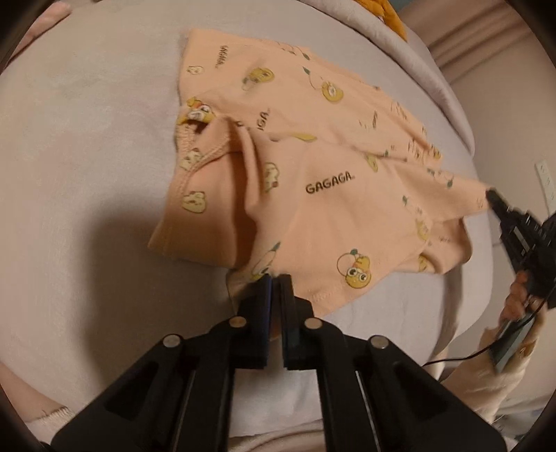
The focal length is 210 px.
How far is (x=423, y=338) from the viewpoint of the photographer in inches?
7.46

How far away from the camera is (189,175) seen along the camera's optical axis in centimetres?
10.7

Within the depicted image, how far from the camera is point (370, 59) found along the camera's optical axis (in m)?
0.315

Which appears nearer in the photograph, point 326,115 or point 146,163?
point 146,163

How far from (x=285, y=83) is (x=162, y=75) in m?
0.104

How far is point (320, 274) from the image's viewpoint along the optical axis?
5.14 inches

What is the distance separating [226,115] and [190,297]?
109 millimetres

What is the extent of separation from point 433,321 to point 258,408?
24.0 cm

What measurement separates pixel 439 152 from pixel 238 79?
0.303 meters

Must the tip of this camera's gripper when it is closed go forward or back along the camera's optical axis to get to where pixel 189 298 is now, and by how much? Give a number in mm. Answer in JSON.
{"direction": "back", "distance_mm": 31}

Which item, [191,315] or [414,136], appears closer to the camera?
[191,315]

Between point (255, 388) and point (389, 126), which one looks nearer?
point (255, 388)

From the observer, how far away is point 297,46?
20.5 cm

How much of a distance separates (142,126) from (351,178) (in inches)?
5.72

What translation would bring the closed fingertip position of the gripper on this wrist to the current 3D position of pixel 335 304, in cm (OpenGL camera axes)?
(3.8, -1.7, -0.3)

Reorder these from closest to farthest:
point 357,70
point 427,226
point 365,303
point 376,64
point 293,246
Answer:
point 293,246 → point 365,303 → point 427,226 → point 357,70 → point 376,64

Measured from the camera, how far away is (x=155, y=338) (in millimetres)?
86

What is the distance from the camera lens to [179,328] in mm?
93

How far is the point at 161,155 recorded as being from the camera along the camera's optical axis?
108mm

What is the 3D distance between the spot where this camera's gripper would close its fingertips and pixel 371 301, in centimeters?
8.3

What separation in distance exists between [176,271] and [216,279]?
2.2 centimetres

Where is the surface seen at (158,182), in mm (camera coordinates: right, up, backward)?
(-68, 26, -105)

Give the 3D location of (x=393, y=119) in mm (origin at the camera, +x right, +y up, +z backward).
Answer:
(145, 136, -216)

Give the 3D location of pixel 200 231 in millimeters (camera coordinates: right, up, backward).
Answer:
(-41, -2, -105)

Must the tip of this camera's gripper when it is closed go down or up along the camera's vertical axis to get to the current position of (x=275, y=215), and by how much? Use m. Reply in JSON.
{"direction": "up", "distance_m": 0.041}

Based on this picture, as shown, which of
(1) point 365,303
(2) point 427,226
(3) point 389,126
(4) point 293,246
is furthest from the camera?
(3) point 389,126

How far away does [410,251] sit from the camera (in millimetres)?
168
